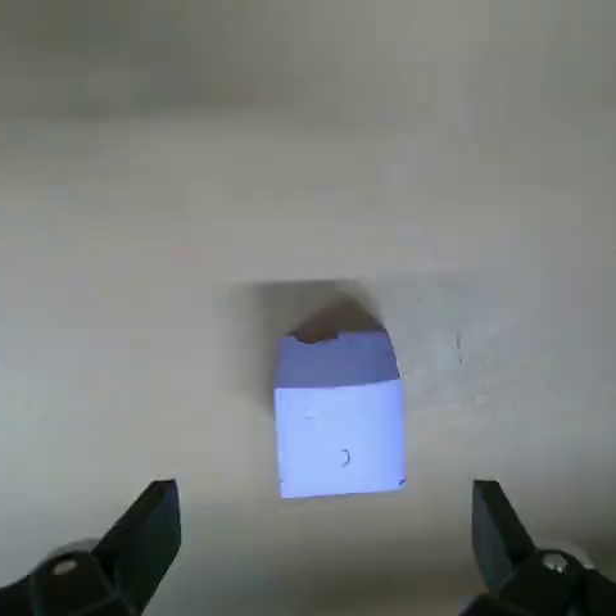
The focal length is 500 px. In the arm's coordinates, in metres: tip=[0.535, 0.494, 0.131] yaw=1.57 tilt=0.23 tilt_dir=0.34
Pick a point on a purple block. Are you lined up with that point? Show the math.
Purple block: pixel (339, 416)
Where the gripper would land: (326, 388)
Error right in the image: about 0.005 m
Error up in the image: about -0.013 m
Image right, in the arm's axes = (cos(yaw), sin(yaw)) = (cos(1.57), sin(1.57)) = (0.001, 1.000)
Image up, in the arm's axes = (-sin(yaw), cos(yaw)) = (-1.000, 0.001)
Move = error right * image right + error up * image up = 0.005 * (0.001, 1.000) + (-0.013) * (-1.000, 0.001) = (0.013, 0.005) m
Target = tip + move = (0.535, 0.494) + (0.013, 0.005) = (0.548, 0.499) m
Distance to move = sqrt(0.013^2 + 0.005^2) = 0.014 m
Lined up (within 0.02 m)? 0.014 < 0.02, so yes
